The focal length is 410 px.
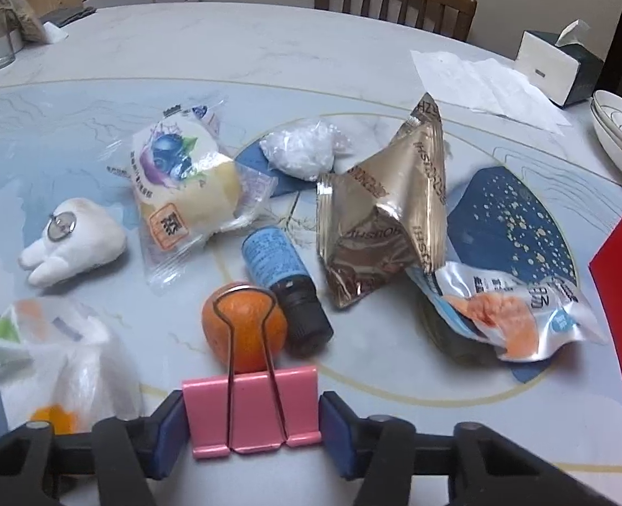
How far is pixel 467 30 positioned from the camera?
0.97m

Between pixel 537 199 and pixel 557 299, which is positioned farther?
pixel 537 199

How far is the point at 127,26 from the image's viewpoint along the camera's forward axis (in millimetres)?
494

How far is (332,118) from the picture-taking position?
1.094 ft

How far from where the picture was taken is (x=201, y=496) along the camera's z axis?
5.34 inches

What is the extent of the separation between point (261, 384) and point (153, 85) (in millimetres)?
333

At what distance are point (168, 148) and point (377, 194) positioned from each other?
0.11 metres

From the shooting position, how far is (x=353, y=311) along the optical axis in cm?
20.6

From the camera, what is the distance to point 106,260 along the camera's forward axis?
7.85 inches

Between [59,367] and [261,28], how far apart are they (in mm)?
498

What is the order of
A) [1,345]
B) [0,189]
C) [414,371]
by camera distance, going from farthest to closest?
1. [0,189]
2. [414,371]
3. [1,345]

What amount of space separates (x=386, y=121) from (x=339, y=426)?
29.1 centimetres

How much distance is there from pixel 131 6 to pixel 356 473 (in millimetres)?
753

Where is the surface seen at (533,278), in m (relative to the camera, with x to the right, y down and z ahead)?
(0.144, 0.012, 0.241)

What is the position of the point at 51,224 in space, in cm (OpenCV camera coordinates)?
(-13.5, -1.9, 18.8)

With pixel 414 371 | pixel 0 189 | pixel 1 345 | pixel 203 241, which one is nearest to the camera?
pixel 1 345

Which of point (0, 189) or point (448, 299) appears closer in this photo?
point (448, 299)

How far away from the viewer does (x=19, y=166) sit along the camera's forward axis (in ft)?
0.86

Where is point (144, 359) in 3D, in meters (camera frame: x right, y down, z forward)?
(-0.075, 0.047, 0.173)

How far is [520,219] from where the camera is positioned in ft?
0.91

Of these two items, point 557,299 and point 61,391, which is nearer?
point 61,391

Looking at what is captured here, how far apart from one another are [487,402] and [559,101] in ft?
1.51

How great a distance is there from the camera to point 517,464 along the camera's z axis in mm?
72
